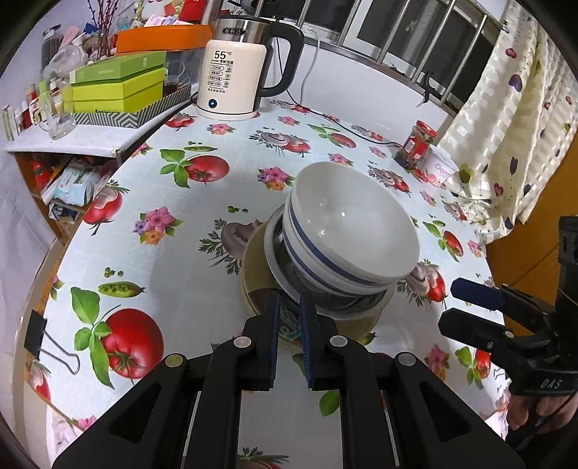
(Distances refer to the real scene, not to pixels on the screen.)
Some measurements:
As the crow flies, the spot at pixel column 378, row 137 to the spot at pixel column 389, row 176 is 0.239 meters.
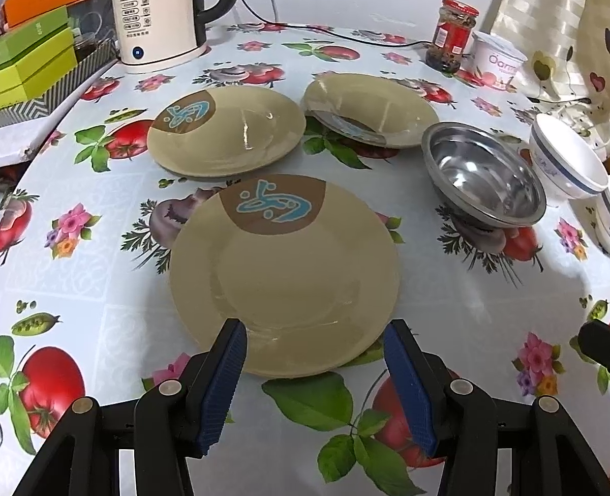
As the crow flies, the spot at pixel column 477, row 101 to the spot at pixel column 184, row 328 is 0.491 meters.
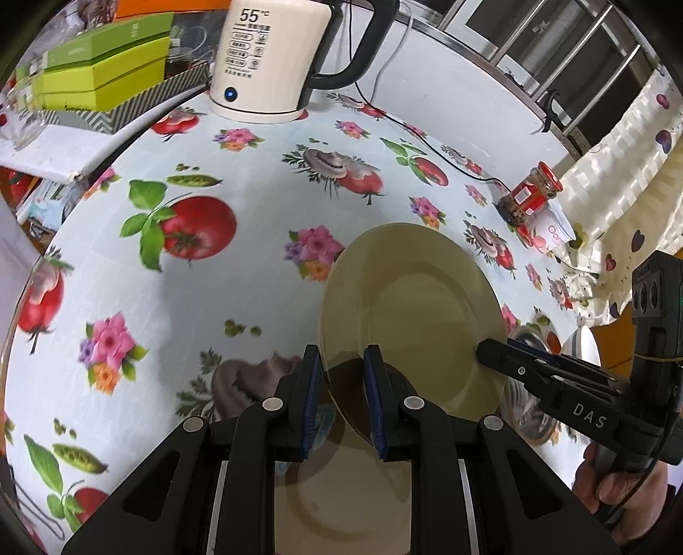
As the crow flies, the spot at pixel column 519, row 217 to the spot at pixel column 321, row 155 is 0.370 meters.
